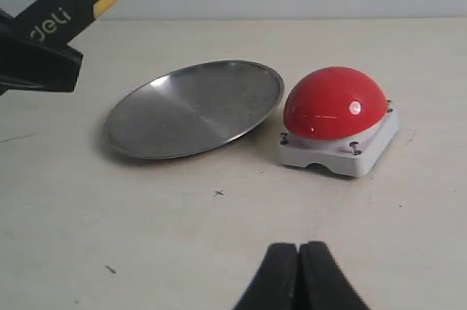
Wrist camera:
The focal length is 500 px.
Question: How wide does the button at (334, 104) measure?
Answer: 10.3cm wide.

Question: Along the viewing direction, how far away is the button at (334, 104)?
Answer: The button at (334, 104) sits about 41.5cm away.

